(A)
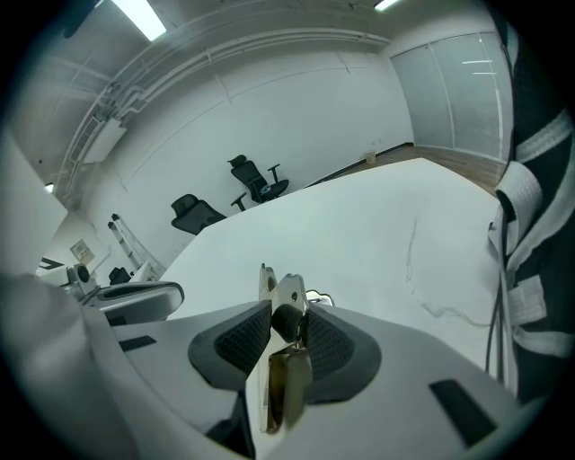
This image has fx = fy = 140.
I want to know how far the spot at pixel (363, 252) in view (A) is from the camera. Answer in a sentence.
The spot at pixel (363, 252) in view (A) has a depth from the camera of 17cm.
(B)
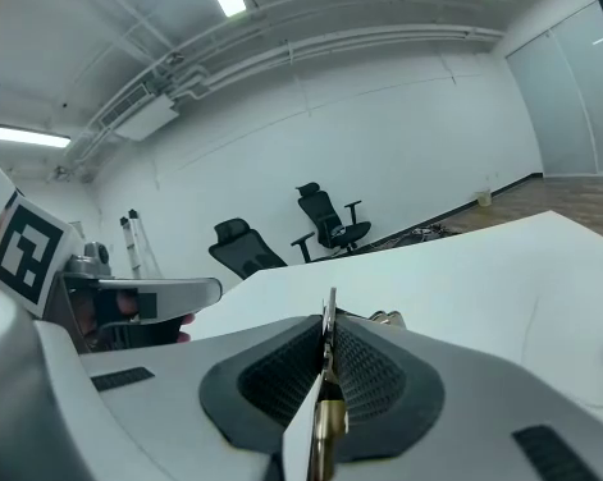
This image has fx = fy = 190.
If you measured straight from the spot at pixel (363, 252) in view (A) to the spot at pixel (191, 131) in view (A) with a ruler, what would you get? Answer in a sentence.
The direct distance between the spot at pixel (363, 252) in view (A) and the spot at pixel (191, 131) in view (A) works out to 267cm.
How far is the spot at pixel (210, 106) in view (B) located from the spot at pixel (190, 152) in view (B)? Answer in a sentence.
The vector from the spot at pixel (210, 106) in view (B) to the spot at pixel (190, 152) in view (B) has a length of 69cm.
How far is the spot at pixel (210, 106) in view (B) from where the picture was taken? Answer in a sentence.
The spot at pixel (210, 106) in view (B) has a depth from the camera of 225cm.
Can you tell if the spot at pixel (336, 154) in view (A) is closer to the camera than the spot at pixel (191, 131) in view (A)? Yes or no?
No.
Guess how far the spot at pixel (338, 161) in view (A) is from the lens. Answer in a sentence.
The camera's distance to the spot at pixel (338, 161) in view (A) comes out to 239cm.
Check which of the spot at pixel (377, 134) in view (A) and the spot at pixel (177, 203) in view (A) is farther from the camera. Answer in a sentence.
Of the spot at pixel (377, 134) in view (A) and the spot at pixel (177, 203) in view (A), the more remote from the camera is the spot at pixel (377, 134) in view (A).
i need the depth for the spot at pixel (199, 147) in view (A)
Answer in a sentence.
In camera coordinates, the spot at pixel (199, 147) in view (A) has a depth of 170cm.
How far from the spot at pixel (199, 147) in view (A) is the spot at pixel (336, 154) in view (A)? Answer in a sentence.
Measured point to point, the spot at pixel (336, 154) in view (A) and the spot at pixel (199, 147) in view (A) are 243cm apart.
